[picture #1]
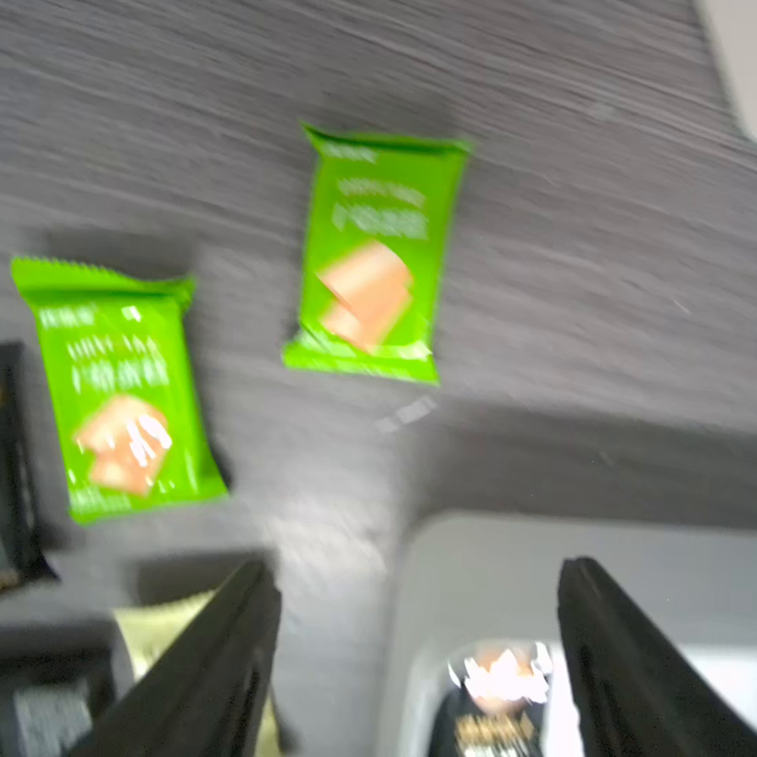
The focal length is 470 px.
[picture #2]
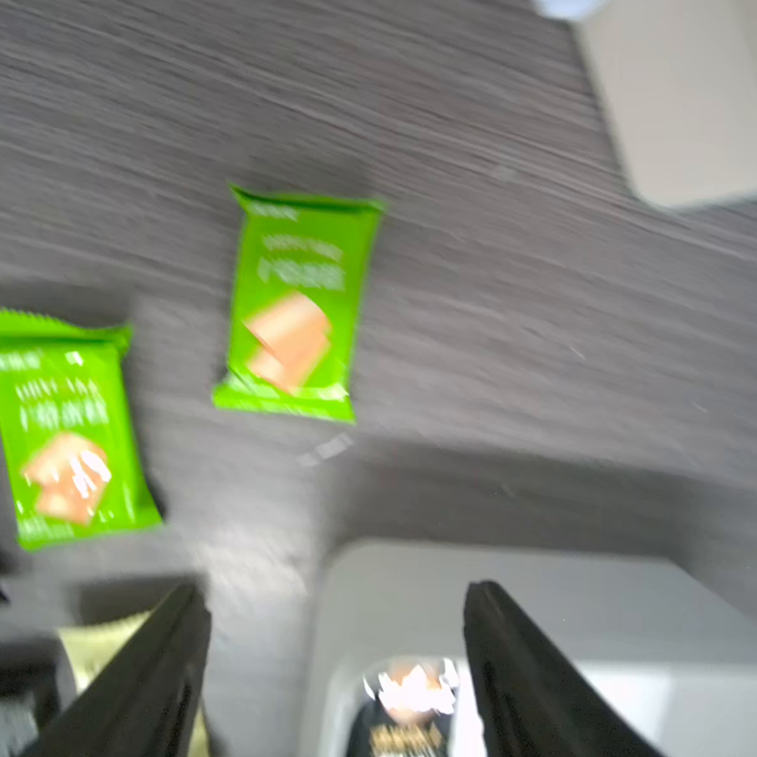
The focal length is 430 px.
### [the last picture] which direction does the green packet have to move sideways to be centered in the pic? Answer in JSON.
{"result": "right"}

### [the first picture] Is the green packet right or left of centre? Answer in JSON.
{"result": "left"}

